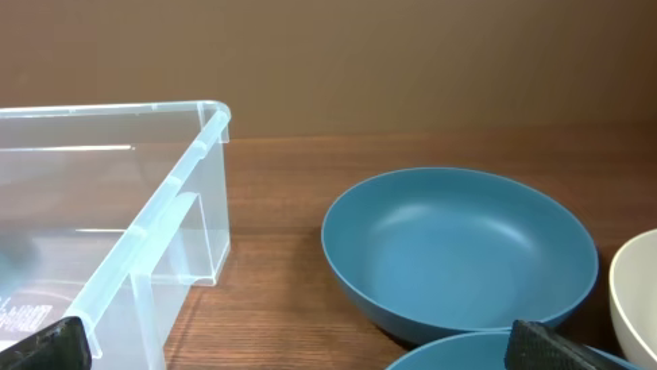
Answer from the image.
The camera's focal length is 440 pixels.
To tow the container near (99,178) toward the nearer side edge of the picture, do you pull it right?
No
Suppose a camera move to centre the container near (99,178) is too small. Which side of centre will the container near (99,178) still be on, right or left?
Left
